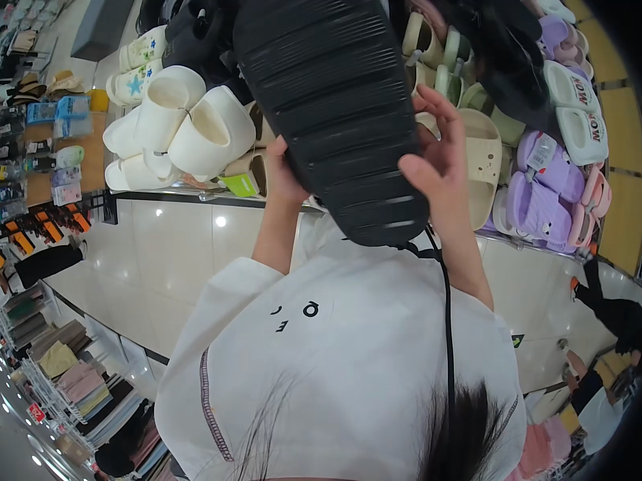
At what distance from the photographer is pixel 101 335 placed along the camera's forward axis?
6.148 ft

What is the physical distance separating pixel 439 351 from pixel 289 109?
9.03 inches

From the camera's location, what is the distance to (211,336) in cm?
19.2

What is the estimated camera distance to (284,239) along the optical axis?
343mm

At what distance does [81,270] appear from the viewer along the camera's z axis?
72.37 inches

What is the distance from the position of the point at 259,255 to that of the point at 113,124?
1.720 feet

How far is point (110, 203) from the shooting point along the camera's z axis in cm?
144.9

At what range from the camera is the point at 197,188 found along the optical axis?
23.12 inches

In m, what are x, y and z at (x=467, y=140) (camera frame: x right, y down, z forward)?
(0.254, -0.165, 0.338)

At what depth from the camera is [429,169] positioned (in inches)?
6.18

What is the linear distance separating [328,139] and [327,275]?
139mm

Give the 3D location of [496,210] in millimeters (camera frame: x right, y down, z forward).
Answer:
(395, -67, 446)

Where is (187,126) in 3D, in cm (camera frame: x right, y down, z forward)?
(-20.2, -18.0, 31.2)

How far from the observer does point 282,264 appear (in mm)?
354

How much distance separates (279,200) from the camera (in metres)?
0.33
